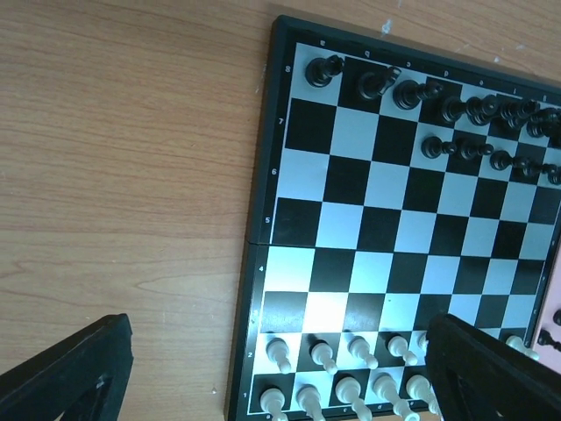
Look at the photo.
The nearer to the camera, of the spot at (140, 166) and the spot at (543, 218), is the spot at (140, 166).
Of the spot at (386, 128) and the spot at (527, 360), the one farther from the camera is the spot at (386, 128).
The distance from the spot at (386, 128) to the spot at (297, 306) is 138 millimeters.
